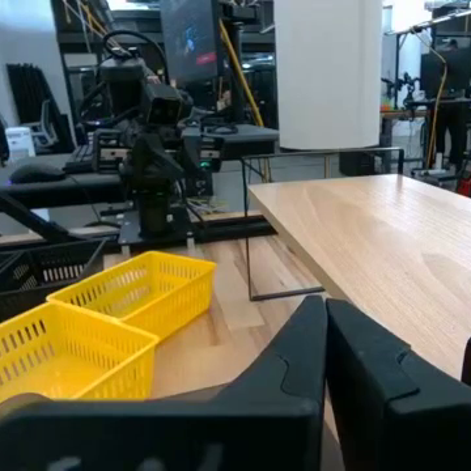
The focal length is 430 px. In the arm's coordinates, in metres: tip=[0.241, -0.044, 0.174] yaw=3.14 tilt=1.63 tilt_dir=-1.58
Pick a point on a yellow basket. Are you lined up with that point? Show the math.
Yellow basket: at (62, 353)
Where the gripper would land if lowered vertically: (326, 464)
Error right in the image ≈ -0.246 m
Error up in the image ≈ 0.283 m
Image right, in the arm's axes = (cos(yaw), sin(yaw)) = (cos(3.14), sin(3.14)) = (-1.000, 0.002)
Image up, in the arm's axes = (-sin(yaw), cos(yaw)) = (-0.002, -1.000)
Move = error right * image right + error up * image up = -0.246 * (-1.000, 0.002) + 0.283 * (-0.002, -1.000) = (0.245, -0.283) m
Target = tip + move = (0.241, -0.044) + (0.245, -0.283) = (0.486, -0.327) m
Length of the move = sqrt(0.245^2 + (-0.283)^2) = 0.374 m
Lined up (within 0.02 m)? 0.374 >= 0.02, so no
